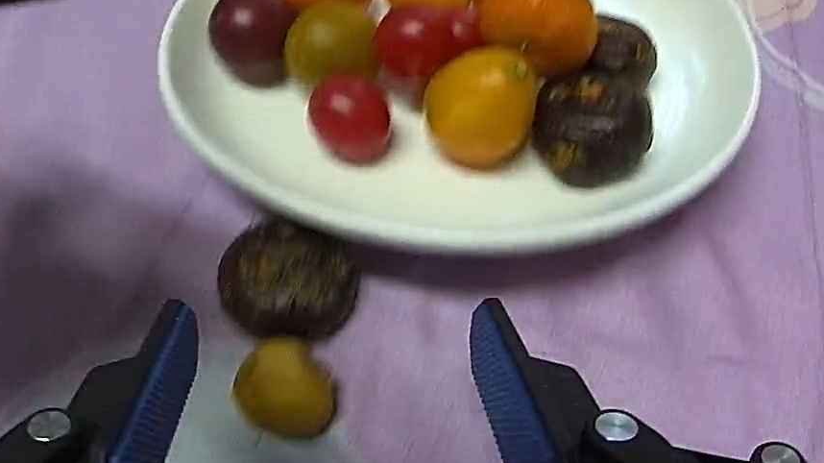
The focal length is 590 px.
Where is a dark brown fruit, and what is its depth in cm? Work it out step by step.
Position in the image: (286, 280)
Opposite edges: (221, 260), (352, 308)
Size in pixels = √((352 - 221)² + (308 - 260)²) = 140 px
Physical size ≈ 4.2 cm
Distance = focal length · physical size / size in pixels = 590 · 4.2 / 140 = 17.7 cm
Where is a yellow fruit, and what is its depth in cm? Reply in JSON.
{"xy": [281, 388], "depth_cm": 14.6}
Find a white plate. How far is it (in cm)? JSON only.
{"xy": [420, 202], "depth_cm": 19.9}
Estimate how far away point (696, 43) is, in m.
0.223
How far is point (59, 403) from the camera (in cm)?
17.0
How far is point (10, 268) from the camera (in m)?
0.209
